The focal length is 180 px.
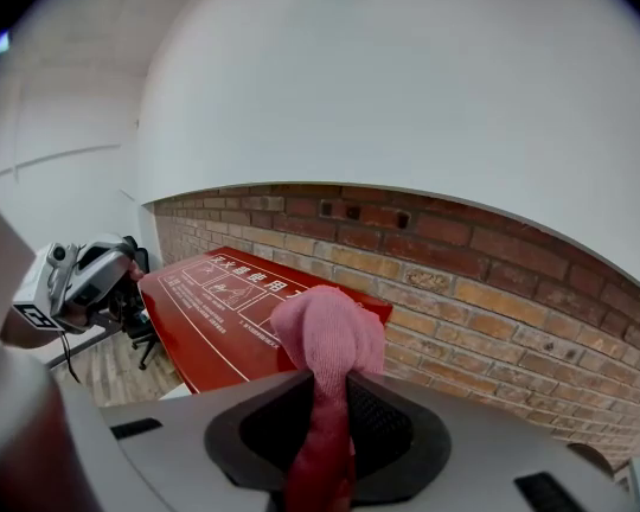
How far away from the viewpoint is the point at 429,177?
0.218m

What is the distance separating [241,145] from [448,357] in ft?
2.509

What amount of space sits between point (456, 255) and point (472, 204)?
0.517 feet

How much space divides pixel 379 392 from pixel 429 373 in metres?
0.508

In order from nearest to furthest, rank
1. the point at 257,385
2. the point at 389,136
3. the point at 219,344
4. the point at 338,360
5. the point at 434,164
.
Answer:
the point at 257,385
the point at 338,360
the point at 219,344
the point at 434,164
the point at 389,136

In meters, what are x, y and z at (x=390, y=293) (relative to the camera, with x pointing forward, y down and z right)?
(0.425, 0.092, 0.179)

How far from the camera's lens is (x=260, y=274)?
0.253 m

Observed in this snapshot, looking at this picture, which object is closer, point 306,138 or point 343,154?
point 343,154

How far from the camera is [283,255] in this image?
1.999 feet

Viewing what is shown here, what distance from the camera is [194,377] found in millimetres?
102

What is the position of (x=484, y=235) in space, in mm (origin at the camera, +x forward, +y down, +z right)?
(284, -54, 328)

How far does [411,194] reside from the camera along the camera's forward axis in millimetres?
357

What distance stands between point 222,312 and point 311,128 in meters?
0.331

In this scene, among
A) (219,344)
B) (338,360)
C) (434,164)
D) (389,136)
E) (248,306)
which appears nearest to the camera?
(338,360)

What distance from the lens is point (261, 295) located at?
0.202 m

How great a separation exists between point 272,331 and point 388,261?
1.120 ft

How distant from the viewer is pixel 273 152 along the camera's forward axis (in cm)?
36.1

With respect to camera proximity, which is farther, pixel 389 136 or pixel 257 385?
pixel 389 136

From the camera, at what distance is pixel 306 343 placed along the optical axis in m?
0.100

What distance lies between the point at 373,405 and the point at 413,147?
0.295 metres

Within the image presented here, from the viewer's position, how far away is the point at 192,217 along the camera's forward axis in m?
1.001

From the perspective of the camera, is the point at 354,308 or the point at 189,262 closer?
the point at 354,308

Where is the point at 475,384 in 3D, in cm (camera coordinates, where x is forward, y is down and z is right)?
(31.1, 34.0, 43.2)
